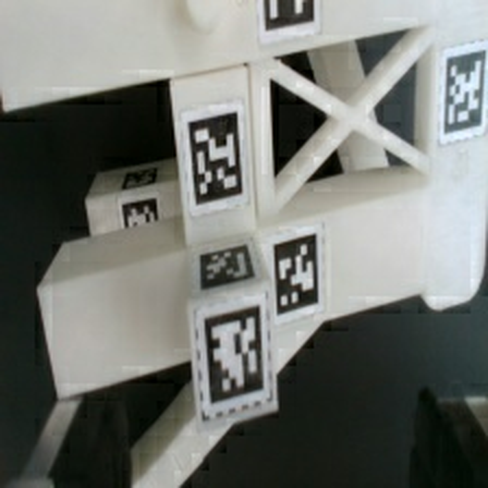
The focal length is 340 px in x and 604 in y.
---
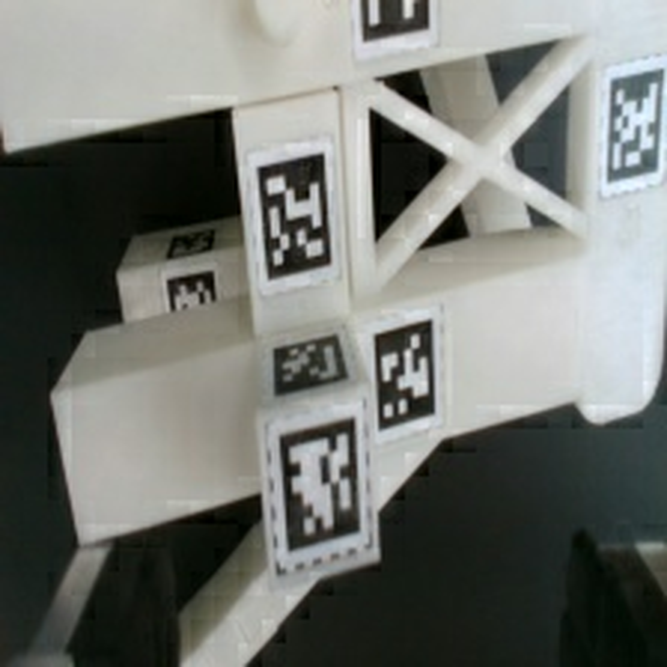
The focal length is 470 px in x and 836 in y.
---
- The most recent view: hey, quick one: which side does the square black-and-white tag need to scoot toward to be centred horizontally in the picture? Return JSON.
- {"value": "left"}
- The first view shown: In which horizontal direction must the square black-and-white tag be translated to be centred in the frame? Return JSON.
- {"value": "left"}
